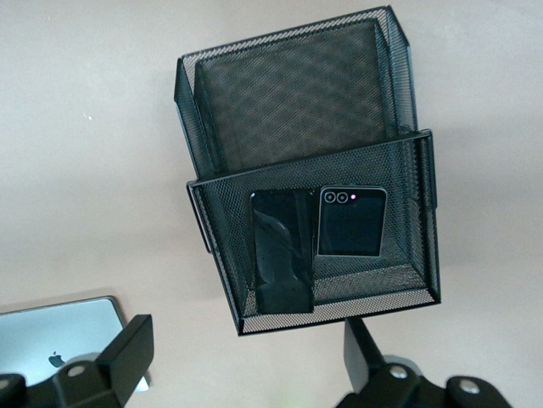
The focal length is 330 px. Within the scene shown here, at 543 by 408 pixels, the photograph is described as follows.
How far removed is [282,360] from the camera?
603mm

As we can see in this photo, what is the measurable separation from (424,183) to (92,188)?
0.474 meters

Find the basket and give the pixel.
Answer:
(298,93)

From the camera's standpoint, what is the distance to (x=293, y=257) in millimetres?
382

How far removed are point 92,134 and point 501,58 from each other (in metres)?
0.581

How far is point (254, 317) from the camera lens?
1.390 feet

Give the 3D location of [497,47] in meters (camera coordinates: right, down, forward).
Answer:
(0.293, -0.207, 0.426)

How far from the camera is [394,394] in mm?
95

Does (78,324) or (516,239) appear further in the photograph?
(78,324)

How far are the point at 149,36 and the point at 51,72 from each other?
0.503 ft

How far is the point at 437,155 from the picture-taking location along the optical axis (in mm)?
473

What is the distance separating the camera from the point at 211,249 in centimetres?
37.0

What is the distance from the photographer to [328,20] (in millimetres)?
365

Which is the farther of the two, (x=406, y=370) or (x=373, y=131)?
(x=373, y=131)

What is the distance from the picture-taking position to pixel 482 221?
502 millimetres

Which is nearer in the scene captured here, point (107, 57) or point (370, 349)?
point (370, 349)

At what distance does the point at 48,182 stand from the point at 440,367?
0.743m

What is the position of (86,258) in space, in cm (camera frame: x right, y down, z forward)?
(-31.6, 9.0, 55.2)
